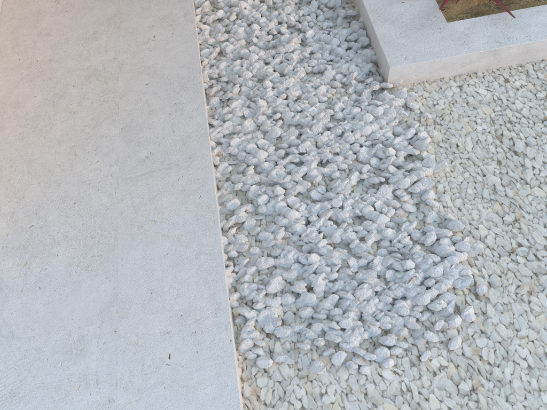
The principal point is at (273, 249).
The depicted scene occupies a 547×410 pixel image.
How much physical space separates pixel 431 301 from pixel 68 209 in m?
1.46

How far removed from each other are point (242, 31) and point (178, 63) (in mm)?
382

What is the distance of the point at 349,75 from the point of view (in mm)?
2193

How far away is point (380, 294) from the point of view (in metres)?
1.67

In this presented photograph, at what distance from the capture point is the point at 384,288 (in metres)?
1.67

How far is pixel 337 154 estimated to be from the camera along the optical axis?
6.58 feet

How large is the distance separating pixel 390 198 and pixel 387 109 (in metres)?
0.45

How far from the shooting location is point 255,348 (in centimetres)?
162

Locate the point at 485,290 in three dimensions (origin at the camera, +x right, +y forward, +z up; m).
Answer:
(0.74, 1.64, -0.14)

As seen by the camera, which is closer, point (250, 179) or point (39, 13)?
point (250, 179)

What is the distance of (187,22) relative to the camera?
2.44 m

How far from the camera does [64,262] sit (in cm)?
181

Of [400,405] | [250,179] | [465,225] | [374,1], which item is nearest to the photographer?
[400,405]

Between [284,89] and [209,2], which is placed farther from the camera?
[209,2]

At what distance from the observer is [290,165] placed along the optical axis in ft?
6.45

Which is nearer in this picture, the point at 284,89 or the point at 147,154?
the point at 147,154

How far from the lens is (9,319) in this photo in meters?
1.71

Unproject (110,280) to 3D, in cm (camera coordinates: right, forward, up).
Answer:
(-60, 175, -12)

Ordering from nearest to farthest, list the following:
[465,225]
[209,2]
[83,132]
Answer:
[465,225], [83,132], [209,2]

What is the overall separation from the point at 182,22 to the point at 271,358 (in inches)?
71.7

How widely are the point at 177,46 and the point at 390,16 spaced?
3.43 feet

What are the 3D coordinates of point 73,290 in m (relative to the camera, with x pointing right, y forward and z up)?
(-0.74, 1.75, -0.15)

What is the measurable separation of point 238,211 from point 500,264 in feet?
3.25
